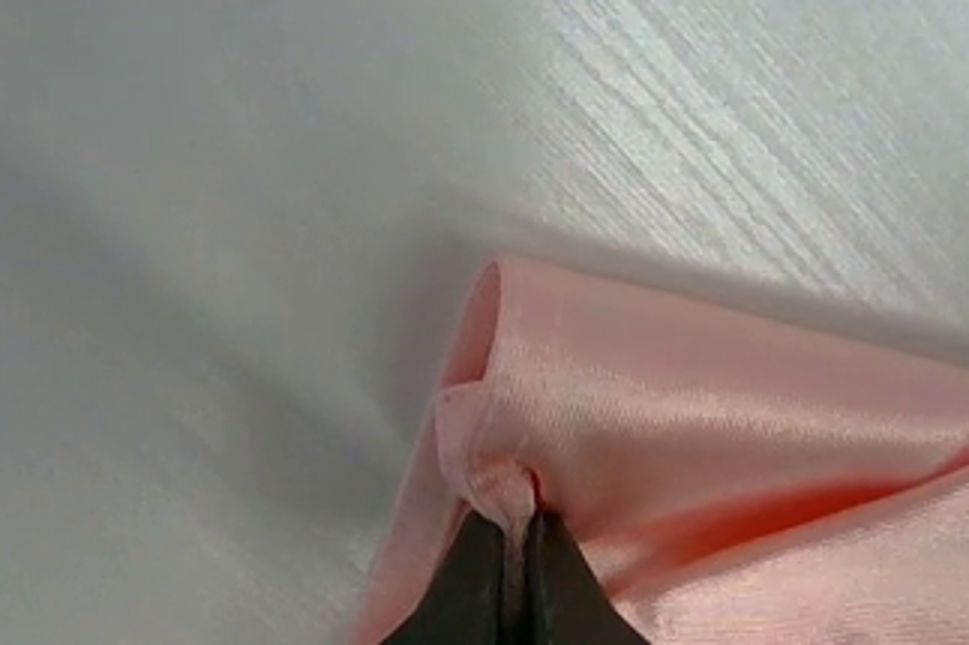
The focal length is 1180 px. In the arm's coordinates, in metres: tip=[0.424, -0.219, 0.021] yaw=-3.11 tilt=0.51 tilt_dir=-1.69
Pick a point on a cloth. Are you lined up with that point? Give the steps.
Cloth: pixel (904, 556)
Going straight down, the gripper lands at: (506, 515)
Error right in the picture ≈ 0.052 m
Error up in the picture ≈ -0.005 m
Picture right, in the arm's axes = (cos(yaw), sin(yaw)) = (cos(-3.11), sin(-3.11)) = (-1.000, -0.032)
Picture up, in the arm's axes = (-sin(yaw), cos(yaw)) = (0.032, -1.000)
Move = error right × picture right + error up × picture up = 0.052 × (-1.000, -0.032) + (-0.005) × (0.032, -1.000) = (-0.052, 0.003) m
Goal = tip + move = (0.424, -0.219) + (-0.052, 0.003) = (0.372, -0.216) m
Length of the move = √((-0.052)² + 0.003²) = 0.052 m
Lined up (within 0.02 m)? 0.052 ≥ 0.02, so no
